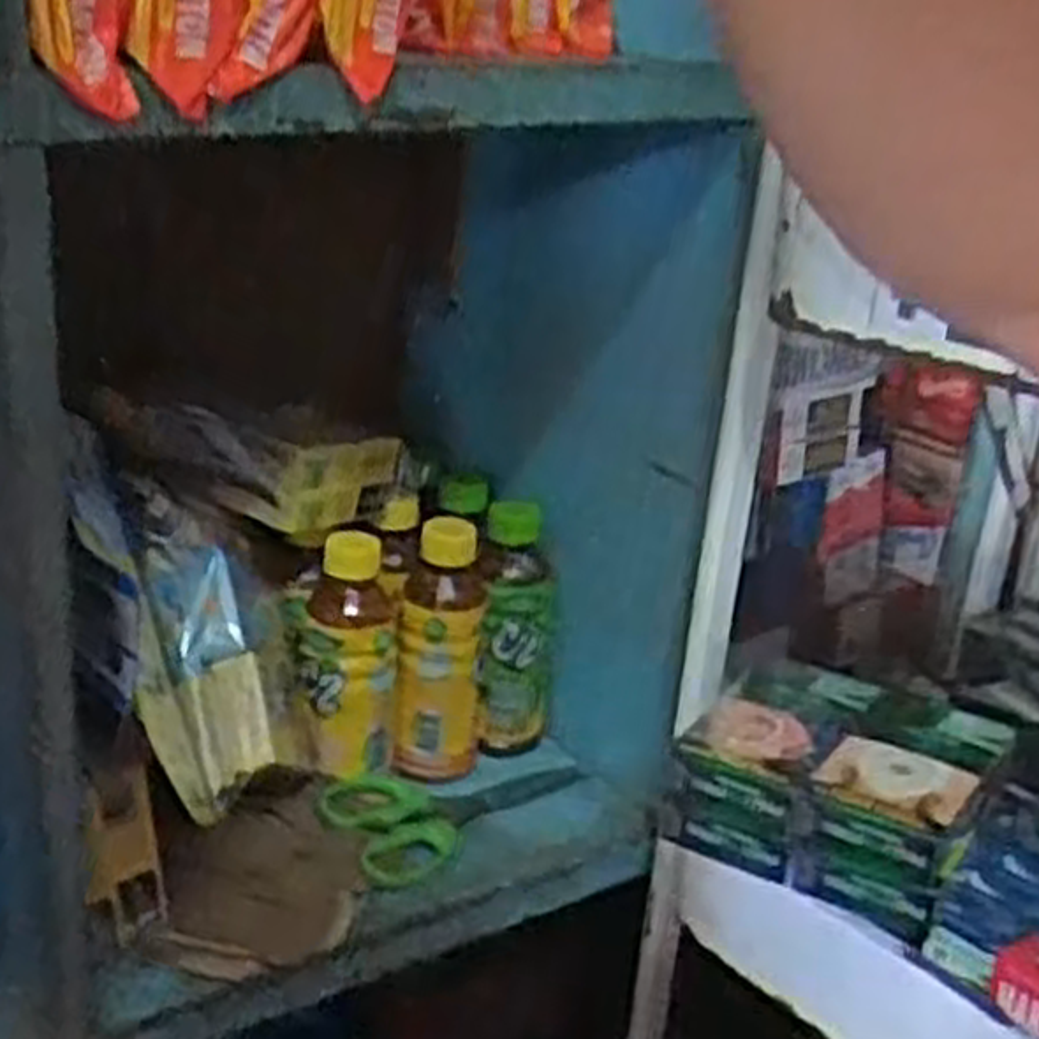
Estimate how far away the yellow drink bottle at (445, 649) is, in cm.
79.4
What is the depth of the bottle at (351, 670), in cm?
77.1
